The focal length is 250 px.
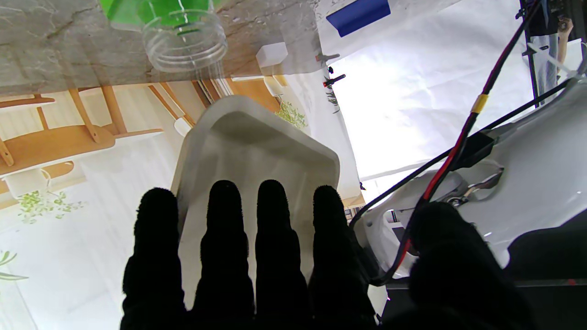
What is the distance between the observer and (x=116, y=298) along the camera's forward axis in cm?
38.2

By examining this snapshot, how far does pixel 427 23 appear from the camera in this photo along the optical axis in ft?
4.781

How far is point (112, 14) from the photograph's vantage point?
0.137 meters

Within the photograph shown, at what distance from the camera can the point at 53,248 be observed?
1.196 ft

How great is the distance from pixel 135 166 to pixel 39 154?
13.7 centimetres

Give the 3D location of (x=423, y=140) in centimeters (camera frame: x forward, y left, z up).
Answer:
(163.5, -89.2, 17.0)

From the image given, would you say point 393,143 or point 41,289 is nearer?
point 41,289

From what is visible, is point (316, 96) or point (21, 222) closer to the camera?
point (21, 222)

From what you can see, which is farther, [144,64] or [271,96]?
[271,96]

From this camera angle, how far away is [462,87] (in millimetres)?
1498

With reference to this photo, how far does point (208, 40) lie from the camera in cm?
14.1

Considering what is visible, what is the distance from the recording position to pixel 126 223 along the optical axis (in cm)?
42.7

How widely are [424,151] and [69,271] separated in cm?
179.9

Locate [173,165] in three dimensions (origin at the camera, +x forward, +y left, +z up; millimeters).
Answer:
(516, 236, 3)

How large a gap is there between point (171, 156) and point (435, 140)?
5.356ft

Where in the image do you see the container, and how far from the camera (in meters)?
(183, 34), 0.131 meters

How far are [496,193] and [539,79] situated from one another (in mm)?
1720

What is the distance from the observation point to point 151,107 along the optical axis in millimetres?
538
